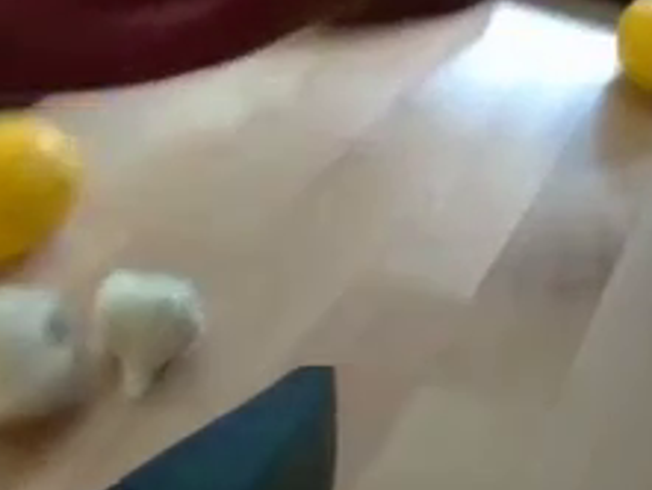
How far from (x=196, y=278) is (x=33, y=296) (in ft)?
0.247

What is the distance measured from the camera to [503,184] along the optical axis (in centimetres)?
44.3

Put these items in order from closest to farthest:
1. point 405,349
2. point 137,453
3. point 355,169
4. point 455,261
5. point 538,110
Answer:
1. point 137,453
2. point 405,349
3. point 455,261
4. point 355,169
5. point 538,110

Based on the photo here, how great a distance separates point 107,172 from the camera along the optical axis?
0.445 m

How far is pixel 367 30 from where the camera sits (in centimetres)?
55.8

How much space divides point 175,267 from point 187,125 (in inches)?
4.07

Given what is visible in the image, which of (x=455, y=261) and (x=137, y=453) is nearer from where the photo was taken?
(x=137, y=453)

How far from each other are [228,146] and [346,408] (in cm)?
16.9

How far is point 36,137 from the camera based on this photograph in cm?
39.4

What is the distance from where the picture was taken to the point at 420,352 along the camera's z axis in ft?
1.178

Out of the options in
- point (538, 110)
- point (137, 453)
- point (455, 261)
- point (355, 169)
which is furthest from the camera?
point (538, 110)

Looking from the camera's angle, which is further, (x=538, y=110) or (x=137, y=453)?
(x=538, y=110)

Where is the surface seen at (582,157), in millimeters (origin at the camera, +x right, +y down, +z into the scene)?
(127, -43, 462)

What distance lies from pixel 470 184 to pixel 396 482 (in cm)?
17.3

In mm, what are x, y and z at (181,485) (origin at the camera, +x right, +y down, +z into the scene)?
(-11, 19, 77)

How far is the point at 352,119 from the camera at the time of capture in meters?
0.483

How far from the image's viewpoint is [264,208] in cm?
42.6

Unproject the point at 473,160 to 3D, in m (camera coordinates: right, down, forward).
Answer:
(0.072, -0.041, 0.457)

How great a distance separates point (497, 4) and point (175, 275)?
1.008 feet

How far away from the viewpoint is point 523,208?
429 millimetres

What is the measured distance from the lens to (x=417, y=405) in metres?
0.340

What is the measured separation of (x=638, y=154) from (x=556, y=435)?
193 millimetres

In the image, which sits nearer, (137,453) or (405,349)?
(137,453)
